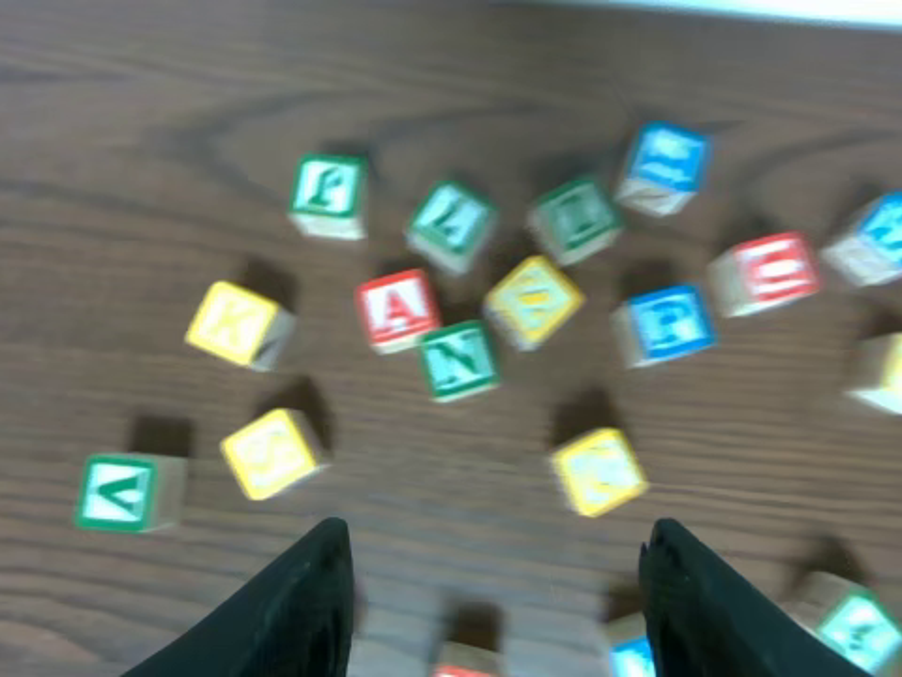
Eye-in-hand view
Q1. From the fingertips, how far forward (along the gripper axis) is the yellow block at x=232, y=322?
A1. around 6.9 in

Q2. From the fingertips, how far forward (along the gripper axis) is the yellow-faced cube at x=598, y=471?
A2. around 5.7 in

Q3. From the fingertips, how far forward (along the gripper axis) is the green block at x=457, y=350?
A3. around 6.8 in

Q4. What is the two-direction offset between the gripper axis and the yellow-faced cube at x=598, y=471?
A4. right 1.8 in, then down 3.8 in

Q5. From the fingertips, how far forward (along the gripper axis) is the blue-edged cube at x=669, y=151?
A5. around 9.3 in

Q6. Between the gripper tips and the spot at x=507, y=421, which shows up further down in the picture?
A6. the gripper tips

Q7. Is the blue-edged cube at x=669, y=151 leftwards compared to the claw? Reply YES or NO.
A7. NO

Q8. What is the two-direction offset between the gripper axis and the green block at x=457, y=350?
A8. left 0.6 in, then down 2.1 in

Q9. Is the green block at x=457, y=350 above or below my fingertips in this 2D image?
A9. above

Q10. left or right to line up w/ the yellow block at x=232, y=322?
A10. left

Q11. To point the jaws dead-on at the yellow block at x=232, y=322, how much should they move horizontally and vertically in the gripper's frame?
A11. left 4.6 in, then down 1.6 in

